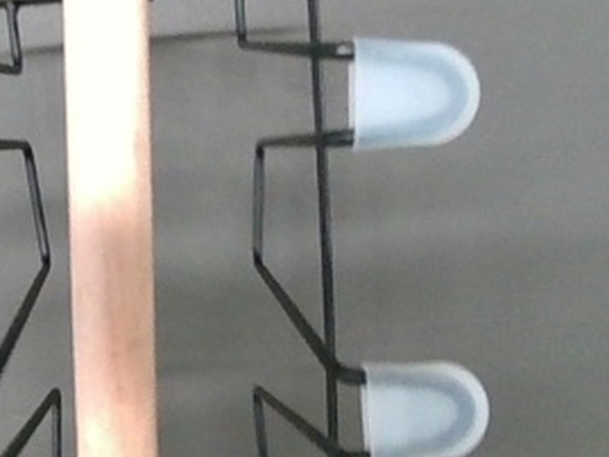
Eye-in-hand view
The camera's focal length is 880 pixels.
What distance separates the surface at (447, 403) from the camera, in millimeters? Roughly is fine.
172 millimetres
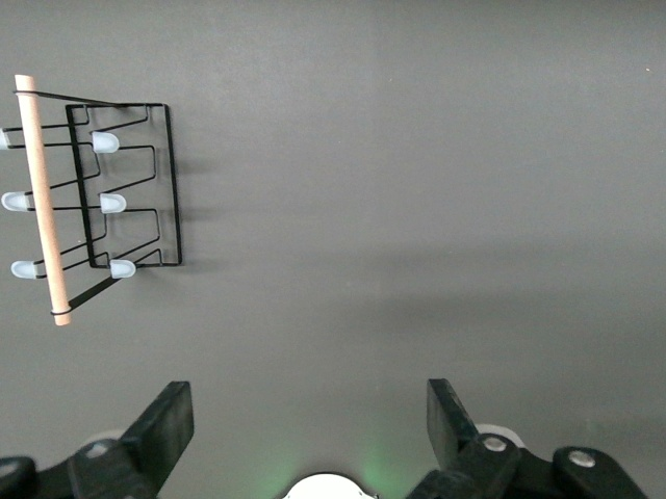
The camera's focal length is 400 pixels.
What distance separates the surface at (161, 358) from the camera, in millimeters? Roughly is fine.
635 millimetres
